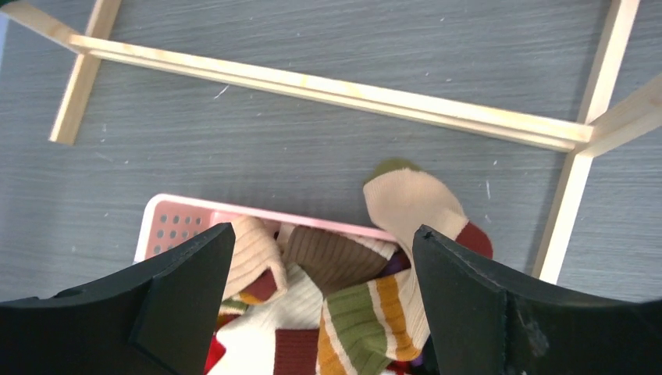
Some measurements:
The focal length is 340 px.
Prompt: Measure the sideways offset of the wooden rack at x=605, y=128 from the jaws. Round it.
Response: right 19 centimeters

Prompt: Is the wooden rack at x=605, y=128 still farther away than 7.1 centimeters along the line the tool tip is pointing? Write 1 for yes and 0 for no.
Response: 1

